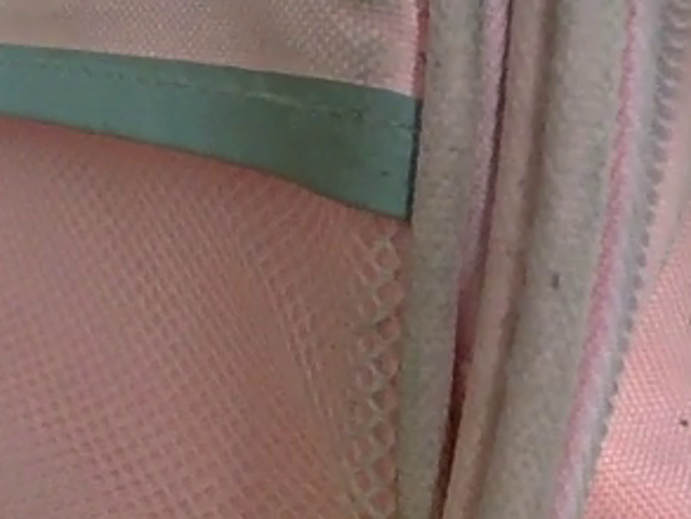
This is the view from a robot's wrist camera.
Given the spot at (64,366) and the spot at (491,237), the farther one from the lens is the spot at (64,366).
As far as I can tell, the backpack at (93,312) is 13.2 centimetres from the camera.
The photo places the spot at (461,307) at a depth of 7.9 centimetres.
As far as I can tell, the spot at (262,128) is 11.1 centimetres from the camera.
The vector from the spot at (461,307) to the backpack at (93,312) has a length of 6.9 centimetres.
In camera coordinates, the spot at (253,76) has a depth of 11.4 centimetres.
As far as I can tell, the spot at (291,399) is 10.9 centimetres from the camera.
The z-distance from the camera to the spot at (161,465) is 12.0 centimetres.
